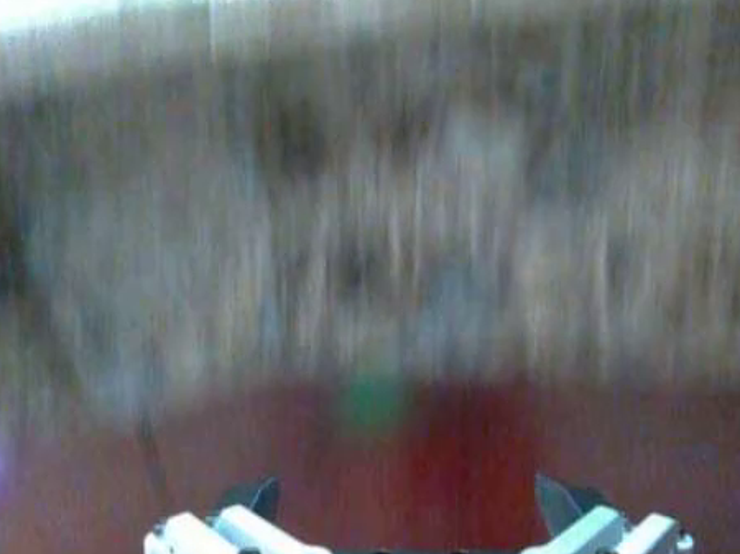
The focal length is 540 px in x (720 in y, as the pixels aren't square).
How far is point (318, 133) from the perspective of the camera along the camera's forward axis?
0.35 metres

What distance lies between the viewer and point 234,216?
1.222 ft

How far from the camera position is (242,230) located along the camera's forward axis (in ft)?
1.24

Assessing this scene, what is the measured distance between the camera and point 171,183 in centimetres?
35.1
